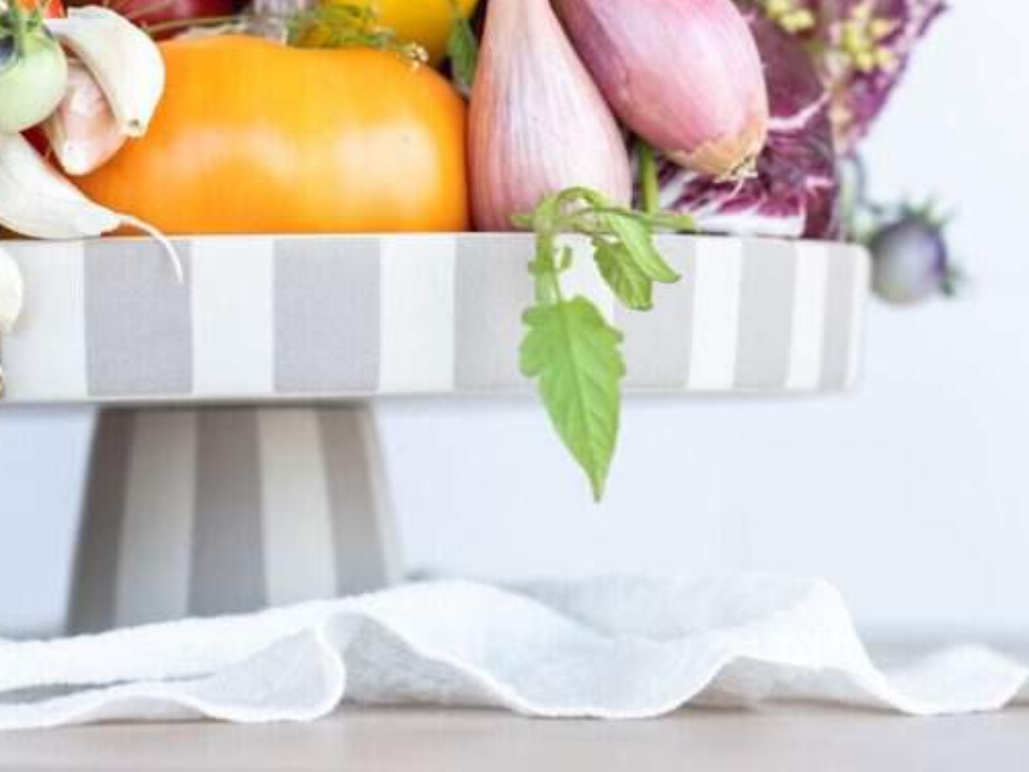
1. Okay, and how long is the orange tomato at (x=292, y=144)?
0.09m
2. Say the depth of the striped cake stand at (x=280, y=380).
1.00m
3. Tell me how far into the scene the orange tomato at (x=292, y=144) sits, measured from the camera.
1.01m
